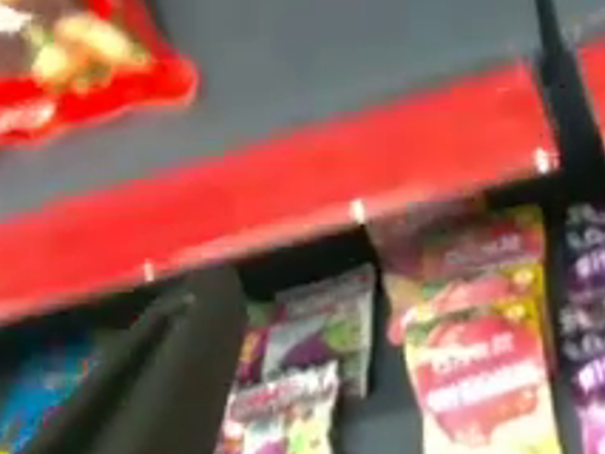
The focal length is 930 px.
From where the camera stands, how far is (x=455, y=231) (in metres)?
0.829

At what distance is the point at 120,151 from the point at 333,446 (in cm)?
42.9

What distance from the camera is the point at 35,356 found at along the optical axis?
0.986m

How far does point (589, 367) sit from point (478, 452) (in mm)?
110

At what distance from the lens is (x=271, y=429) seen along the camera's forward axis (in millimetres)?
798

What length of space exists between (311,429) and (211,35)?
1.363 ft

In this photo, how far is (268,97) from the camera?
402mm

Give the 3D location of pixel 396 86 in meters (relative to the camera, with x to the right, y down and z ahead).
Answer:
(0.036, -0.053, 0.368)

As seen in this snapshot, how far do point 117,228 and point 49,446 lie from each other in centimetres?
32.9

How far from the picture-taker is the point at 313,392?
793mm

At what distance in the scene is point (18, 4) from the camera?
426mm

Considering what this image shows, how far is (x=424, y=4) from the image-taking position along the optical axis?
0.392m

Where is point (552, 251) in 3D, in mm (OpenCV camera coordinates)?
(211, 20, 780)

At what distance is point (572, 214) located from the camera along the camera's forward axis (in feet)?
2.577

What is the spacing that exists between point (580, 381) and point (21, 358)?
564mm

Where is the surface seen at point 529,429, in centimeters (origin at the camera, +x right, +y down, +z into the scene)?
(17.1, 15.6, 68.9)

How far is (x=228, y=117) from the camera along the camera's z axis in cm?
40.6
